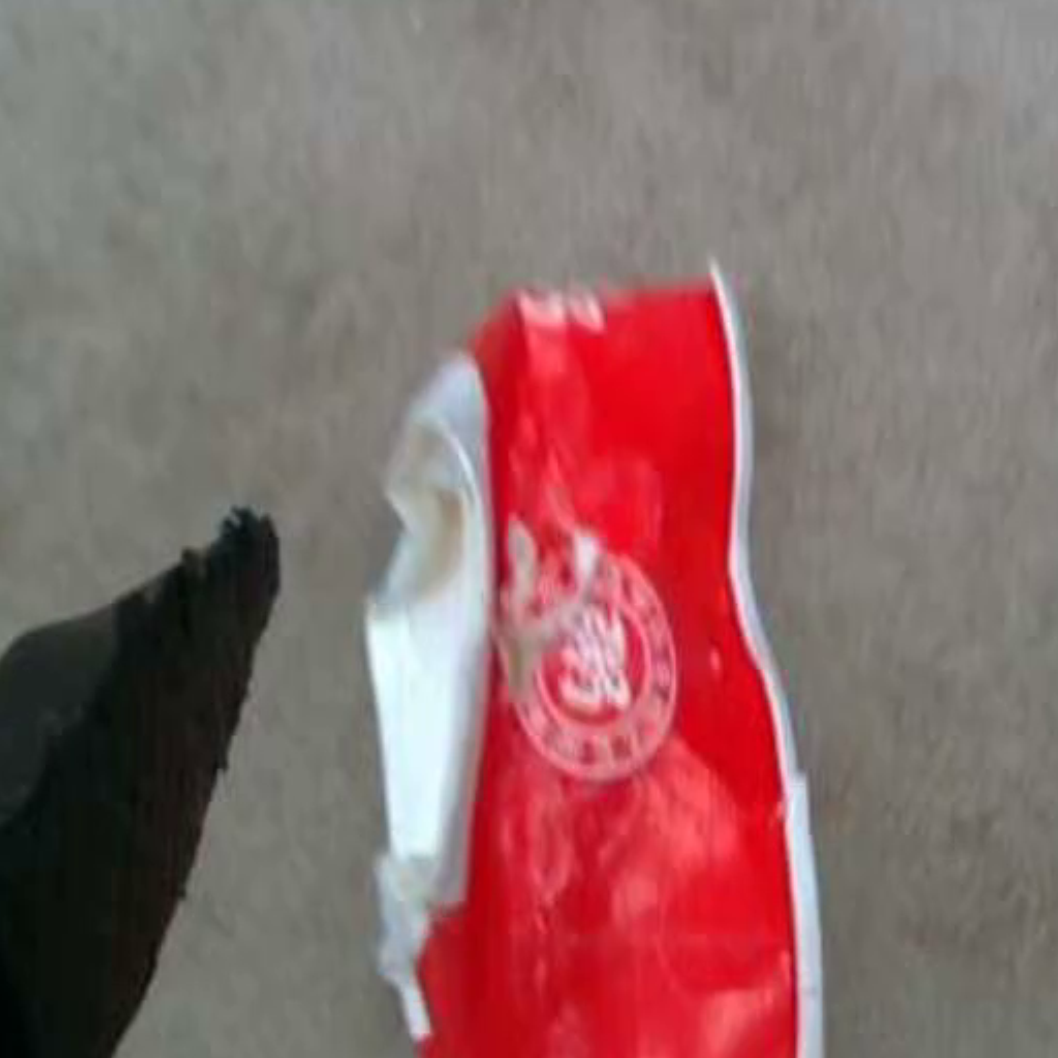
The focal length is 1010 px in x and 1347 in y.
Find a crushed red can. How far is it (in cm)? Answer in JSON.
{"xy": [598, 866], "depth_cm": 21.3}
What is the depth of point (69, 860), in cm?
8.0
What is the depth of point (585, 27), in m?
0.31
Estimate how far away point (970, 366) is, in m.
0.28
